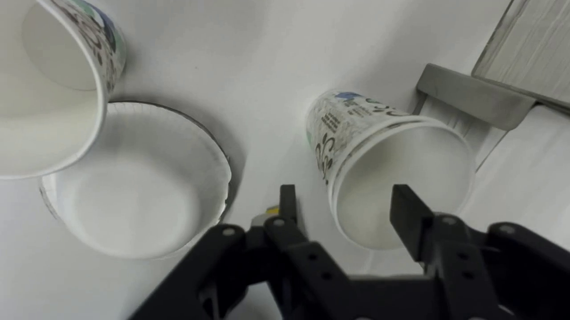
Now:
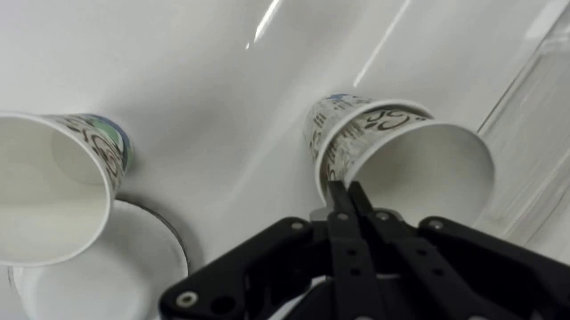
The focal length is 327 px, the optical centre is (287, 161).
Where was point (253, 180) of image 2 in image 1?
[276, 47]
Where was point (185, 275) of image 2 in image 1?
[228, 173]
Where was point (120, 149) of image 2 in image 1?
[99, 23]
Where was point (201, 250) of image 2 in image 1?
[238, 143]
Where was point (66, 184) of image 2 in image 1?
[62, 93]
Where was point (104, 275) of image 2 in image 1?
[140, 185]
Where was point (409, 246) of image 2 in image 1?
on the gripper
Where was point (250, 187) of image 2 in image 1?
[275, 57]
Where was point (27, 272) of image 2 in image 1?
[62, 197]
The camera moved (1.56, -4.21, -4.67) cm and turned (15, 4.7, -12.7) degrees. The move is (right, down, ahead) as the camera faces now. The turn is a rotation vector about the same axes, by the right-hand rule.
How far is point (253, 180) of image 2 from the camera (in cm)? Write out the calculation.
Same point in image 1: (276, 47)
Lens distortion: small
With the camera's turn undone = (276, 47) rotated by (-15, -4.7, 12.7) degrees = (265, 134)
Disparity in y = 134 − 180 = -46 px
Pixels from centre = 134 − 161 = -27 px
Depth = (focal length × move down − pixels from centre × move ahead) ÷ disparity = (327 × (-4.21) − (-27) × (-4.67)) ÷ (-46) = (-1376.67 − 126.09) ÷ (-46) = -1502.76 ÷ (-46) = 32.7 cm
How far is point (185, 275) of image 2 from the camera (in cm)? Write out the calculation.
Same point in image 1: (228, 173)
Lens distortion: small
With the camera's turn undone = (228, 173) rotated by (-15, -4.7, 12.7) degrees = (186, 244)
Disparity in y = 244 − 275 = -31 px
Pixels from centre = 244 − 161 = 83 px
Depth = (focal length × move down − pixels from centre × move ahead) ÷ disparity = (327 × (-4.21) − 83 × (-4.67)) ÷ (-31) = (-1376.67 − (-387.61)) ÷ (-31) = -989.06 ÷ (-31) = 31.9 cm
